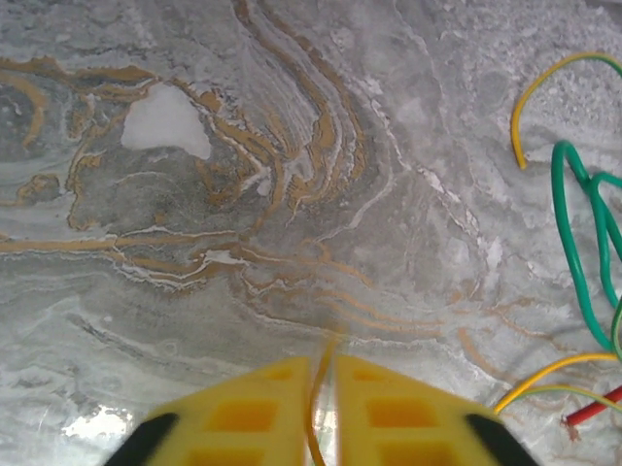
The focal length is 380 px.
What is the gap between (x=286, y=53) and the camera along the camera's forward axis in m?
0.103

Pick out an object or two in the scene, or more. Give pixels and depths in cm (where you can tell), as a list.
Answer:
- thin orange strand (311, 417)
- green cable (569, 243)
- yellow curl (525, 98): 12.0 cm

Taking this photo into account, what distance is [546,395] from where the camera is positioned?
13.1 centimetres

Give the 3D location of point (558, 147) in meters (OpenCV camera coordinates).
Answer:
(0.081, -0.029, 0.125)

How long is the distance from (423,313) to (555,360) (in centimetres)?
5.6

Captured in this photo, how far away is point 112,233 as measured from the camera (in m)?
0.095

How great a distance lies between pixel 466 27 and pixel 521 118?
0.110 ft

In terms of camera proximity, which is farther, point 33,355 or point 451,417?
point 33,355

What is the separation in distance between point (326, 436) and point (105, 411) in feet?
0.199

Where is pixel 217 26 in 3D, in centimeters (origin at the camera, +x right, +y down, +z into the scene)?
(-2.5, -5.4, 9.8)

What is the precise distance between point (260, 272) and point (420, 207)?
0.168 feet

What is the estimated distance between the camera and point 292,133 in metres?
0.104

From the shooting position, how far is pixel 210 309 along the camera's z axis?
0.102m

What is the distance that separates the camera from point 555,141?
0.126 metres

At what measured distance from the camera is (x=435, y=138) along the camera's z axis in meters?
0.115

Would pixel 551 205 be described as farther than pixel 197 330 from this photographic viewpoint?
Yes

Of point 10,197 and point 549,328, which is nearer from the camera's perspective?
point 10,197

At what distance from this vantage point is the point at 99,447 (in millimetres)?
97
